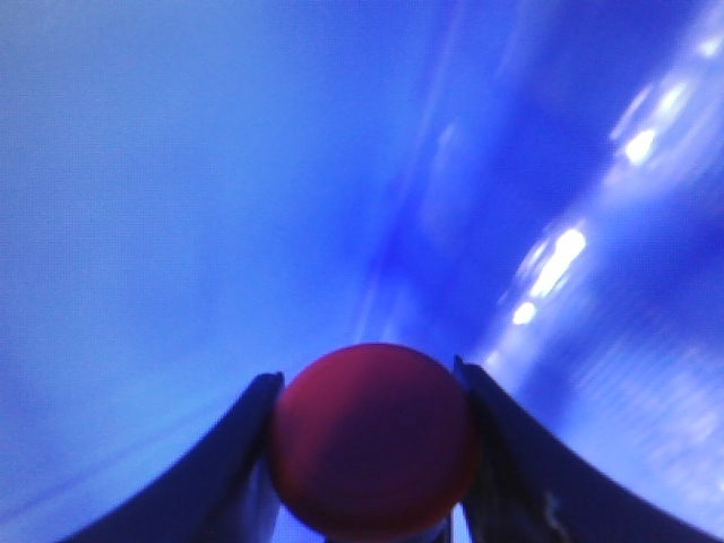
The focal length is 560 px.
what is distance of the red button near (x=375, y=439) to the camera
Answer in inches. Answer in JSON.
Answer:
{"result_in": 3.7}
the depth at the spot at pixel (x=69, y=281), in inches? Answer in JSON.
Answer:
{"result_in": 4.1}
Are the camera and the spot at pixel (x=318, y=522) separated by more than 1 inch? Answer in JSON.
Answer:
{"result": true}
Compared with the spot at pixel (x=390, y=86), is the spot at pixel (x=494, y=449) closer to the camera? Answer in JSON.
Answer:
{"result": true}
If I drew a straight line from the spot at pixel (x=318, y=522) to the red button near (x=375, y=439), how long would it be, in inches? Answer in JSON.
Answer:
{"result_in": 0.6}
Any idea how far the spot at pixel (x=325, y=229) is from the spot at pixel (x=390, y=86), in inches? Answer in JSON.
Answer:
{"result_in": 1.6}
